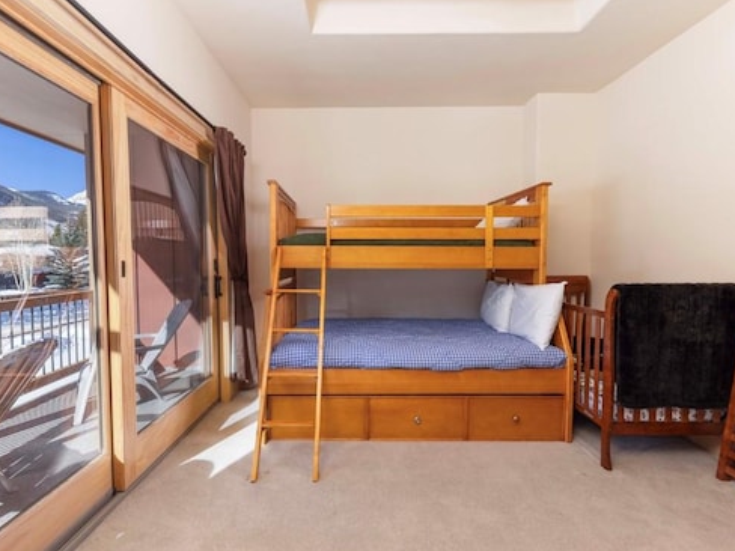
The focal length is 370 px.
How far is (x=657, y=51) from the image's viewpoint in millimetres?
2641

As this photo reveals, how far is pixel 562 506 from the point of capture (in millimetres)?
1776

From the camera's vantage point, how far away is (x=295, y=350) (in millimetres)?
2346

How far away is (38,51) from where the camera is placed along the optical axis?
1.32m

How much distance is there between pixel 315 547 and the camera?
1510 mm

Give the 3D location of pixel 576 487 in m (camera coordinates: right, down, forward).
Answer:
(1.05, 1.06, 1.92)

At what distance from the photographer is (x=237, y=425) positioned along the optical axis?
8.30 feet

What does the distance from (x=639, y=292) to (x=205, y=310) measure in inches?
108

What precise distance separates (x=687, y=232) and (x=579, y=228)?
40.7 inches

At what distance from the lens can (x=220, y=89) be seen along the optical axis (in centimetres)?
272

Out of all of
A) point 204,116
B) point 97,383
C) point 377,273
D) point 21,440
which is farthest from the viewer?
point 377,273

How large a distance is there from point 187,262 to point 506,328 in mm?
2362

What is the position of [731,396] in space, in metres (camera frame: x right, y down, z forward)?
(1.88, 0.63, 2.00)

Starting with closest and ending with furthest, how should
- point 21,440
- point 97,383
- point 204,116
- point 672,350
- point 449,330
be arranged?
point 21,440 → point 97,383 → point 672,350 → point 204,116 → point 449,330

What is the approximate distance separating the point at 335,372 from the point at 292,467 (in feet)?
1.85

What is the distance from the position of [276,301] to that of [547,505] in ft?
6.08

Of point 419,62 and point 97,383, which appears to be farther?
point 419,62

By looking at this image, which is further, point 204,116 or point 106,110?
point 204,116

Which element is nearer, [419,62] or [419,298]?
[419,62]

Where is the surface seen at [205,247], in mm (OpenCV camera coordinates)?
(-1222, -211, 2758)

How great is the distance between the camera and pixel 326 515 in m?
1.68

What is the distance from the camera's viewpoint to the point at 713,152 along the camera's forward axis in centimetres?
225

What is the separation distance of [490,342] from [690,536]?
1.22m
